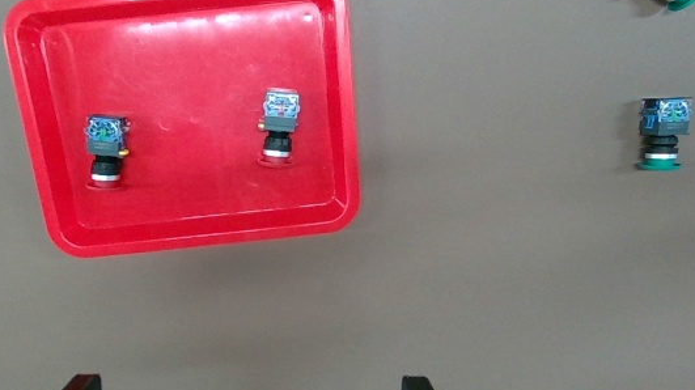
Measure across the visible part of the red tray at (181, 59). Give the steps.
Physical size ≈ 32.7 cm
Edges: (26, 131), (352, 98)
Apparent size = √((352 - 26)² + (131 - 98)²) = 328 px
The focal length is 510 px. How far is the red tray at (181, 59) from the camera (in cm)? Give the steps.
Depth = focal length · physical size / apparent size = 510 · 32.7 / 328 = 50.8 cm
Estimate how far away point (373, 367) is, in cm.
61.9
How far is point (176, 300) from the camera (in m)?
0.585
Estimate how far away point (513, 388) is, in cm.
63.5
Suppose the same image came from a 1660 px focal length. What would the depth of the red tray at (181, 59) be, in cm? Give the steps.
Depth = focal length · physical size / apparent size = 1660 · 32.7 / 328 = 165.5 cm
